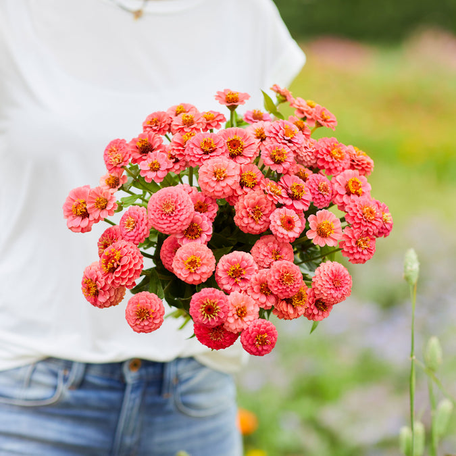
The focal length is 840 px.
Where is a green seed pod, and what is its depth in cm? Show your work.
Pixel: (411, 267)
Endpoints: (411, 248), (412, 284)
Apparent size = sqrt((412 - 411)^2 + (284 - 248)^2) = 36 px
Physical size ≈ 3.6 cm
Distance = focal length * physical size / apparent size = 840 * 3.6 / 36 = 84.0 cm
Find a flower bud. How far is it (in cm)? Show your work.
Pixel: (433, 354)
Endpoints: (433, 371), (434, 336)
Apparent size = sqrt((434 - 433)^2 + (371 - 336)^2) = 35 px
Physical size ≈ 3.6 cm
Distance = focal length * physical size / apparent size = 840 * 3.6 / 35 = 86.4 cm
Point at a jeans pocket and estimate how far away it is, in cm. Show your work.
Pixel: (202, 390)
Endpoints: (175, 375), (234, 406)
Apparent size = sqrt((234 - 175)^2 + (406 - 375)^2) = 67 px
Physical size ≈ 9.1 cm
Distance = focal length * physical size / apparent size = 840 * 9.1 / 67 = 114.1 cm
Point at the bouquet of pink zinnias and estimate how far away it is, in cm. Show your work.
Pixel: (228, 221)
Endpoints: (71, 229), (385, 205)
Apparent size = sqrt((385 - 71)^2 + (229 - 205)^2) = 315 px
Physical size ≈ 29.8 cm
Distance = focal length * physical size / apparent size = 840 * 29.8 / 315 = 79.5 cm
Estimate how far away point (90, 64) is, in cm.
109.4
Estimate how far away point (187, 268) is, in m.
0.76
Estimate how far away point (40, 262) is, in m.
1.09
